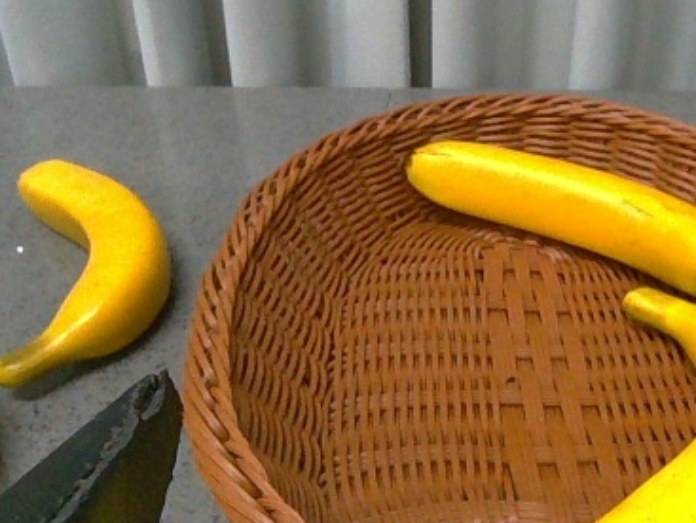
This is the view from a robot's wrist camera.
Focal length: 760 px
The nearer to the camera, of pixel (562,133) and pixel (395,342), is pixel (395,342).
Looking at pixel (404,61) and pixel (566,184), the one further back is pixel (404,61).
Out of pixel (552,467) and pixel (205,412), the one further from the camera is pixel (552,467).
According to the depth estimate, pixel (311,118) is 58.6 cm from the camera.
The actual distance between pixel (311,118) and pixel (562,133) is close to 23.2 cm.
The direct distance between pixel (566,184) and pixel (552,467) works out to 15.1 cm.
